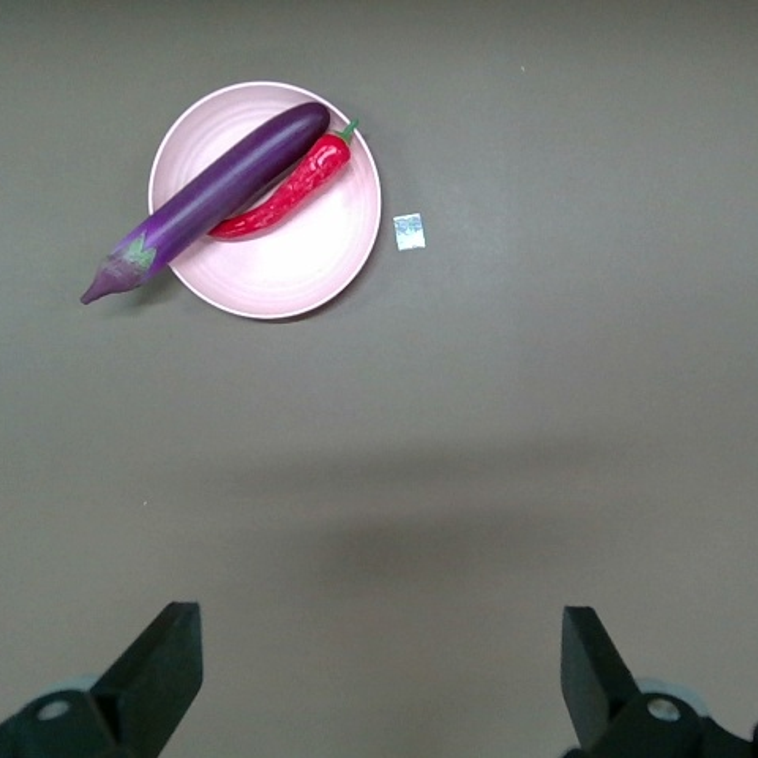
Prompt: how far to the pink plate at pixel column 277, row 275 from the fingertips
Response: 43.2 cm.

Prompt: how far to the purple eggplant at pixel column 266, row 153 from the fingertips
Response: 43.9 cm.

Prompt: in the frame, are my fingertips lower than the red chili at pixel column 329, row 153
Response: Yes.

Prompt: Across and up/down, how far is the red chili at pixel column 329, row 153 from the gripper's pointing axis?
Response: Left 7.0 cm and up 22.6 cm.

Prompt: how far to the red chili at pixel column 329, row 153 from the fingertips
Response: 44.0 cm.

